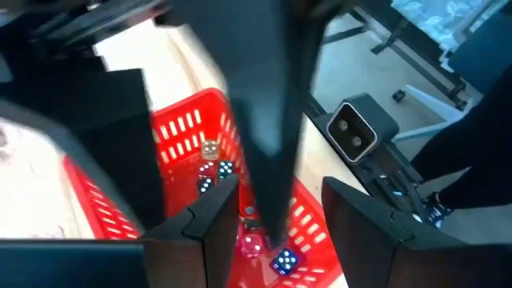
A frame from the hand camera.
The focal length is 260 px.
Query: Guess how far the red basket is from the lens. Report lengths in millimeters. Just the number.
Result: 207
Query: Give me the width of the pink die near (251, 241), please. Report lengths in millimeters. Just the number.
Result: 16
